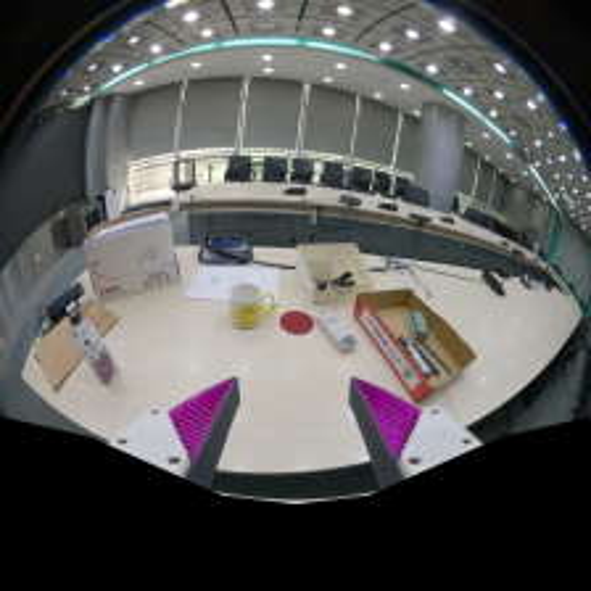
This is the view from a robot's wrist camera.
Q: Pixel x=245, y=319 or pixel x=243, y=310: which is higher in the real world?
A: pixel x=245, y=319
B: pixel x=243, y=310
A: B
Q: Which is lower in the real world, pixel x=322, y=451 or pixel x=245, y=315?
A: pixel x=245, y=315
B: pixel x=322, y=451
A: B
